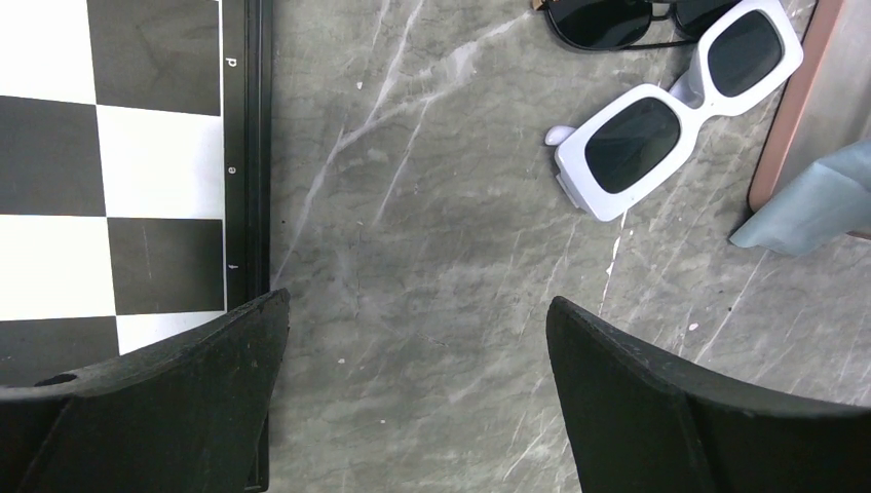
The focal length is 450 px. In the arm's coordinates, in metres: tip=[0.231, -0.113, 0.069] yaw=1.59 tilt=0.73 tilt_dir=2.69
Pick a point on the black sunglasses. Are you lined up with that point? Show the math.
Black sunglasses: pixel (616, 21)
Where the gripper would land if lowered straight down: (372, 256)
Offset right in the image ≈ 0.117 m
Offset up in the image ≈ 0.108 m
Image right, in the arm's axes = (cos(yaw), sin(yaw)) = (cos(1.59), sin(1.59)) = (-0.019, 1.000)
Image up, in the arm's axes = (-sin(yaw), cos(yaw)) = (-1.000, -0.019)
Move = offset right × image right + offset up × image up = 0.117 × (-0.019, 1.000) + 0.108 × (-1.000, -0.019) = (-0.110, 0.115) m
New position = tip + move = (0.231, -0.113) + (-0.110, 0.115) = (0.121, 0.002) m
Length of the move = √((-0.110)² + 0.115²) = 0.159 m
Lined up (within 0.02 m)? 0.159 ≥ 0.02, so no
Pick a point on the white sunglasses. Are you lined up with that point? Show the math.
White sunglasses: pixel (678, 108)
Where the gripper would land if lowered straight down: (372, 256)
Offset right in the image ≈ 0.141 m
Offset up in the image ≈ 0.068 m
Image right, in the arm's axes = (cos(yaw), sin(yaw)) = (cos(1.59), sin(1.59)) = (-0.019, 1.000)
Image up, in the arm's axes = (-sin(yaw), cos(yaw)) = (-1.000, -0.019)
Move = offset right × image right + offset up × image up = 0.141 × (-0.019, 1.000) + 0.068 × (-1.000, -0.019) = (-0.071, 0.140) m
New position = tip + move = (0.231, -0.113) + (-0.071, 0.140) = (0.160, 0.027) m
Length of the move = √((-0.071)² + 0.140²) = 0.157 m
Lined up (within 0.02 m)? 0.157 ≥ 0.02, so no
